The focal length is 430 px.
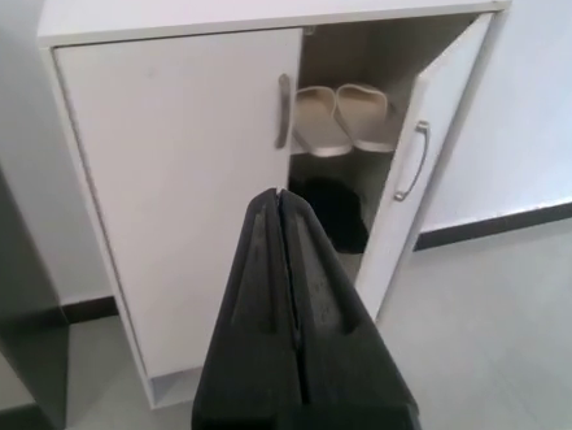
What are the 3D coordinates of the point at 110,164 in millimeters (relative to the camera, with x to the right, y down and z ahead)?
(-177, -51, 412)

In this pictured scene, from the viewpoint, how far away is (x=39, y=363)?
0.643 m

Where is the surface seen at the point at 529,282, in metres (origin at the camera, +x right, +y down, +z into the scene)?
(0.565, 0.158, 1.039)

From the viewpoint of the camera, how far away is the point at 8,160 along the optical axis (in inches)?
23.99

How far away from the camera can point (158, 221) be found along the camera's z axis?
0.475m

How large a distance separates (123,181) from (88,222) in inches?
13.73

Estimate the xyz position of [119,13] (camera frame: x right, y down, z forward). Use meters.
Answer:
(-0.148, -0.179, 0.365)

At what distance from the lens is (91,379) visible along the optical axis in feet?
2.501

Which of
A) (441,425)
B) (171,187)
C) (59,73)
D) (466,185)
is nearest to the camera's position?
(59,73)

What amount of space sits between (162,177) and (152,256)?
0.384 feet

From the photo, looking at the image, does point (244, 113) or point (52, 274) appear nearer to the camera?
point (244, 113)

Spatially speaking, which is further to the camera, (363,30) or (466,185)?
(466,185)

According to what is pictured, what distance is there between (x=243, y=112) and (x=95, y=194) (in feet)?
0.582

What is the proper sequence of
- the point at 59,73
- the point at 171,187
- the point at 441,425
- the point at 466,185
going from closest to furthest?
the point at 59,73
the point at 171,187
the point at 441,425
the point at 466,185

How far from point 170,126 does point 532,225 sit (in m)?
1.068

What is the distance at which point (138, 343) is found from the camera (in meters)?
0.619

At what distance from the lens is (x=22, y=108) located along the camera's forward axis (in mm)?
573

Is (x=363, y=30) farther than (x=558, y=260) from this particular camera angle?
No

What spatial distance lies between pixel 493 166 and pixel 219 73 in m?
0.840

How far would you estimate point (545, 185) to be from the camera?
1157 millimetres

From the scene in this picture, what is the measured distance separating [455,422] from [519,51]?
0.703 metres

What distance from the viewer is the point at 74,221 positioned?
2.334 feet

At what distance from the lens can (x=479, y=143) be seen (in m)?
0.968
